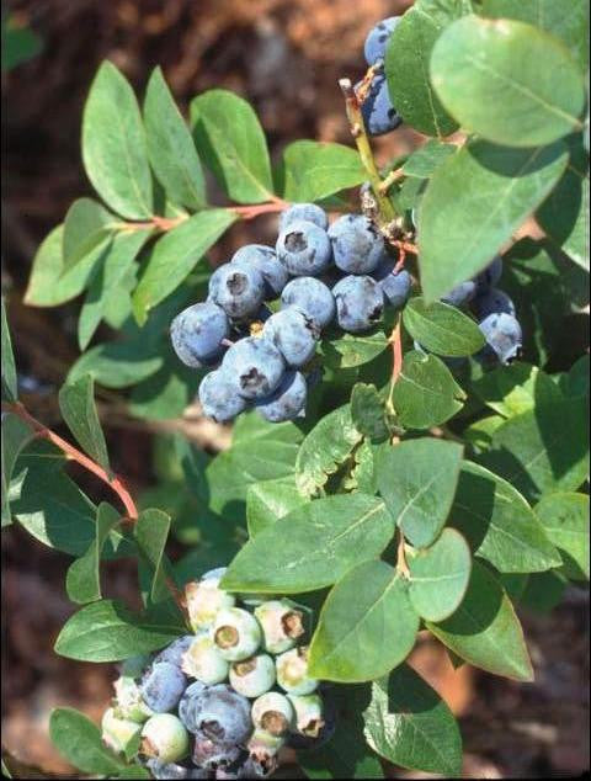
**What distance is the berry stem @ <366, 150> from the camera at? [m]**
0.444

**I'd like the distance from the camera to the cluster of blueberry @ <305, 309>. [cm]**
42.2

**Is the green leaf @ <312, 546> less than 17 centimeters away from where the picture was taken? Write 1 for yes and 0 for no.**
0

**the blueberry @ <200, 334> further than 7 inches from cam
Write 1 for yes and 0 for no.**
1

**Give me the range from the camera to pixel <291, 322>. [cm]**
41.4

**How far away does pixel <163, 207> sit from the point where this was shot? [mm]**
547

